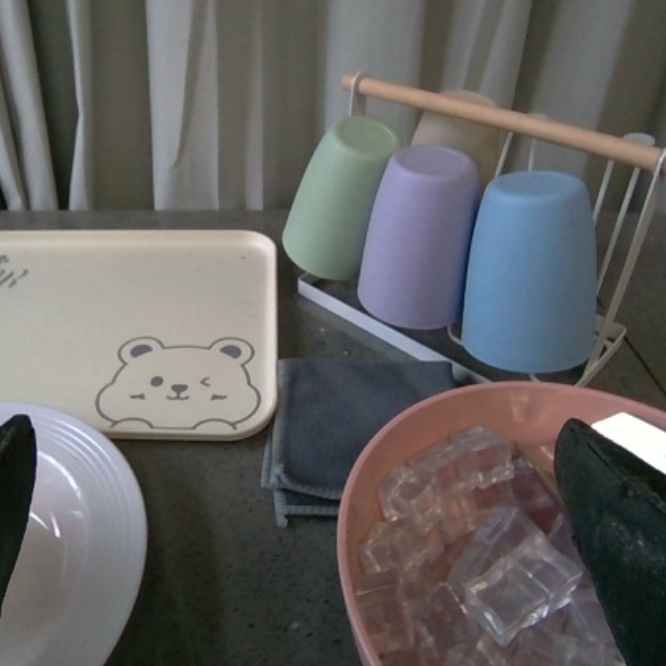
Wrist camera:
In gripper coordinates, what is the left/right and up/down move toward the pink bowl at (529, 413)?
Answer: 13.1 centimeters right and 13.3 centimeters down
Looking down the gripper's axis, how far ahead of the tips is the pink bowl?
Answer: 16.0 centimeters
